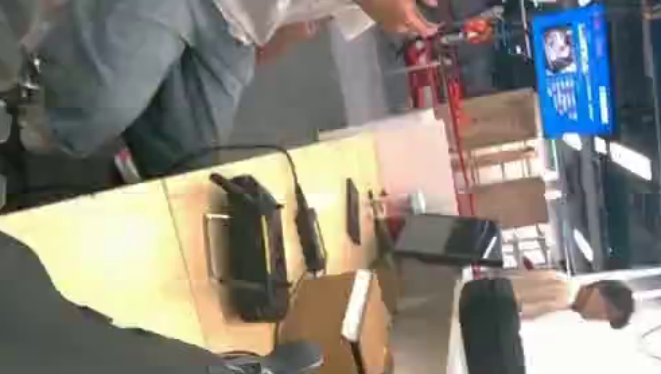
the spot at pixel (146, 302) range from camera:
58.5 cm.
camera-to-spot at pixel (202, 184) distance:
72.5 cm.
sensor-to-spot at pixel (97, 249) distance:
53.3 cm.
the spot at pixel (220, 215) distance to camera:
75.5 cm.
